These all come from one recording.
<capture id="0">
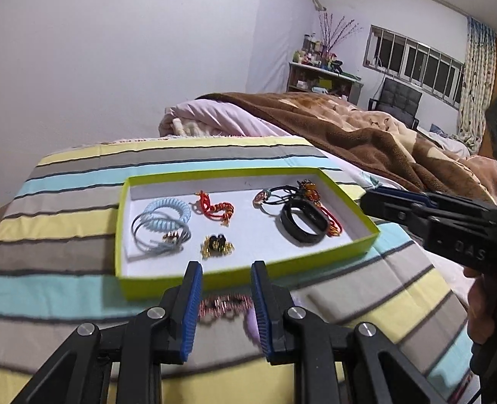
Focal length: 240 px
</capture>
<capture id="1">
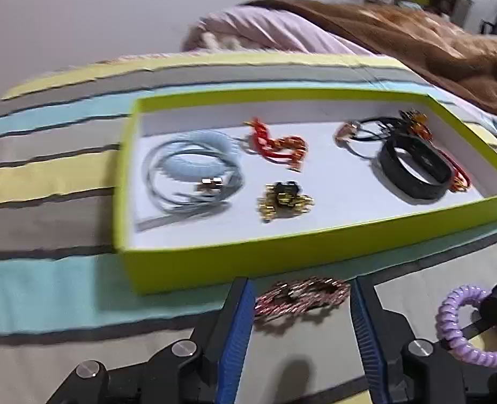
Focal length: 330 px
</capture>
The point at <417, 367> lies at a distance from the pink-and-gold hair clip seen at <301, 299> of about 3.5 inches.
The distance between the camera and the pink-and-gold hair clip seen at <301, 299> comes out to 6.1 inches.
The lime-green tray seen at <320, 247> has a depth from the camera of 6.2 inches.
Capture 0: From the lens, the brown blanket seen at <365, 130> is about 27.4 inches away.
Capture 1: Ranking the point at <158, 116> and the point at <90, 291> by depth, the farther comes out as the point at <158, 116>.
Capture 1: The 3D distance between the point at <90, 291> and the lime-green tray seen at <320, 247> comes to 4.8 inches.
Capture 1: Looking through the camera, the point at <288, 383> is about 5.0 inches away.
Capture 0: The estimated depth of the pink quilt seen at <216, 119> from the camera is 26.2 inches.
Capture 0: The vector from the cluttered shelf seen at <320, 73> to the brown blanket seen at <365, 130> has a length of 77.9 inches.
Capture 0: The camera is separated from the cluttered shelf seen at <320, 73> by 88.0 inches.
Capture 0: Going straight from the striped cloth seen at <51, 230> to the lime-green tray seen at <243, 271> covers 8.9 inches.
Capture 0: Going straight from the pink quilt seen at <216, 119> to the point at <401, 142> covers 26.0 inches.
